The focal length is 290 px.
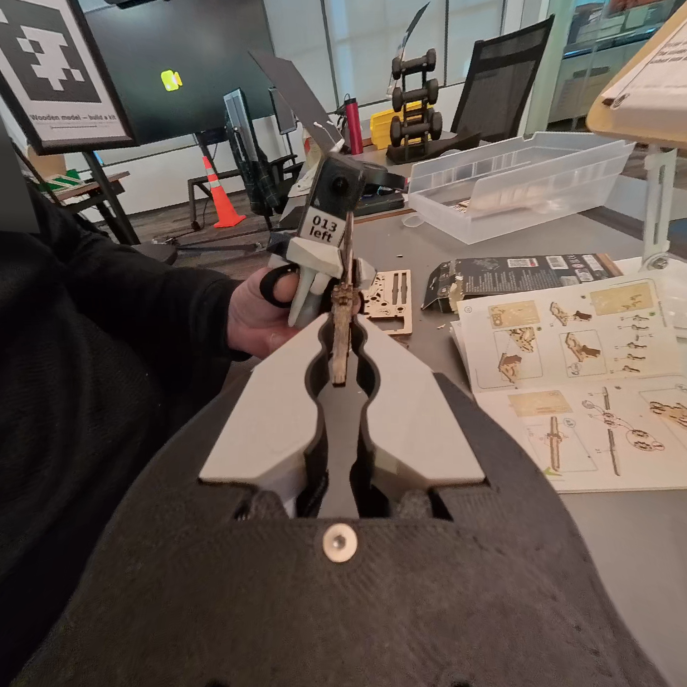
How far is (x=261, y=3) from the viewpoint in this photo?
101.75 inches

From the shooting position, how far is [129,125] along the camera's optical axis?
0.754 m

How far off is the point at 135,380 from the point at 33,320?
8.1 cm

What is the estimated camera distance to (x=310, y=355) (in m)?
0.101

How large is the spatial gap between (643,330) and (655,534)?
0.531 ft

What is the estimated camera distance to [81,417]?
197 millimetres

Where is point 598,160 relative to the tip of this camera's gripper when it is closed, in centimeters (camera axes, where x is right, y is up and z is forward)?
(39.5, 26.9, 29.5)

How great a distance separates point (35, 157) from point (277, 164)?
1.596 metres

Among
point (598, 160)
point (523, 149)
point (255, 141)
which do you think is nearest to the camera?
point (598, 160)

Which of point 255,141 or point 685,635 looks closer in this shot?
point 685,635

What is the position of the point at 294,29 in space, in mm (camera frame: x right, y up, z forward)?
(-624, 3980, 3658)

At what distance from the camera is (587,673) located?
0.122 feet

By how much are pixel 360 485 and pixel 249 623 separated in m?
0.191

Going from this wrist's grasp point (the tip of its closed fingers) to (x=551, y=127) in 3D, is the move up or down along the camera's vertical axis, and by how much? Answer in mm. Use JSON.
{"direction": "up", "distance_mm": 3084}

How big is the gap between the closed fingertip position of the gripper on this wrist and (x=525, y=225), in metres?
0.500

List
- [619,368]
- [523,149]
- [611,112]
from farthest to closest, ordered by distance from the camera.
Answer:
[523,149], [611,112], [619,368]

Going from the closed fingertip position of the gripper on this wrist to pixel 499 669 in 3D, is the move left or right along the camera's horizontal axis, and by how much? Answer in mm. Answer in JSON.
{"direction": "right", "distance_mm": 20}

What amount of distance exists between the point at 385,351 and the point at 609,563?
0.189 meters

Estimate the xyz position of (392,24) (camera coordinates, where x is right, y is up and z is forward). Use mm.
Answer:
(627, 4070, 3673)

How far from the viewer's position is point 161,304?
26.7 centimetres

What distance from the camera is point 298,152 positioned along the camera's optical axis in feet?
13.885

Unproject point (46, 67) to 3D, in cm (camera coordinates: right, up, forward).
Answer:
(-61.4, 57.2, 59.6)

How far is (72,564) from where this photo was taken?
0.601ft

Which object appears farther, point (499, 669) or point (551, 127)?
point (551, 127)

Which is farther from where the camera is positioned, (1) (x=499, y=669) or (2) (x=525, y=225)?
(2) (x=525, y=225)

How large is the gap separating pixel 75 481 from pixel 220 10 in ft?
13.155

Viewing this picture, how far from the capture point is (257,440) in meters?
0.071
